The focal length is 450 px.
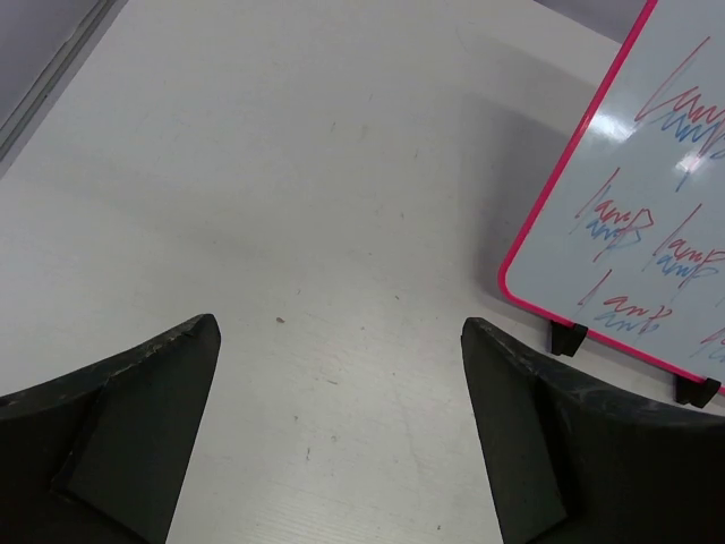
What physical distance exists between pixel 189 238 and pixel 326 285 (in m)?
0.123

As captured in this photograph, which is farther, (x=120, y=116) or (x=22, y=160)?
(x=120, y=116)

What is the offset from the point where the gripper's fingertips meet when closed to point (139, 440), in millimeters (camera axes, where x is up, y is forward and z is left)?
(-19, -53, 42)

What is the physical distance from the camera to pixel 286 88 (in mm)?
439

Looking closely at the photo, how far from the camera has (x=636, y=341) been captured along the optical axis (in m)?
0.404

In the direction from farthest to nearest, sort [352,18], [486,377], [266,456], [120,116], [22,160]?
[352,18] → [120,116] → [22,160] → [266,456] → [486,377]

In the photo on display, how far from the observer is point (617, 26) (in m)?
0.557

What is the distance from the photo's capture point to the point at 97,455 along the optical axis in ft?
0.267

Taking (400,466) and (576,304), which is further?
(576,304)

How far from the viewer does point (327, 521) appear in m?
0.340

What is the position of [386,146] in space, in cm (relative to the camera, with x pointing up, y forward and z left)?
(13.0, 44.6, -3.3)

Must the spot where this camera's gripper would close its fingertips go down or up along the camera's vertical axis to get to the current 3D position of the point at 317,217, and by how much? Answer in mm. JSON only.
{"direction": "up", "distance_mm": 71}

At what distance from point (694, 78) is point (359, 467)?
39.9 cm

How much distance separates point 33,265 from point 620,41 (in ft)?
2.296

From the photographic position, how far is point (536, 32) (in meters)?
0.541

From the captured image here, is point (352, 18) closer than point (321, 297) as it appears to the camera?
No

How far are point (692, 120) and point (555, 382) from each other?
37.3 centimetres

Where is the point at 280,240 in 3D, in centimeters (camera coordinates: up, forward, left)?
(3.1, 39.4, 6.5)

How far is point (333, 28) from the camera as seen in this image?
0.474 meters

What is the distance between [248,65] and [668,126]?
0.376 meters

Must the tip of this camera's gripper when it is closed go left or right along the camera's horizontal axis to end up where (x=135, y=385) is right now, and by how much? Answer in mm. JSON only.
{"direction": "left", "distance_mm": 42}

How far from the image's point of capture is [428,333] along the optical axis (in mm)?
400

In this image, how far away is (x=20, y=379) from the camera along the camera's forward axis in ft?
1.058

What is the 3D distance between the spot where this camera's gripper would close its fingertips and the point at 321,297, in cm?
23.9

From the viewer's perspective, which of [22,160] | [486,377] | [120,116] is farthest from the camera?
[120,116]

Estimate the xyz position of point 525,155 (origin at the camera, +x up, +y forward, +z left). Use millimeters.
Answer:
(131, 482, -186)

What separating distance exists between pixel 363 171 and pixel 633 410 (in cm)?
38.3
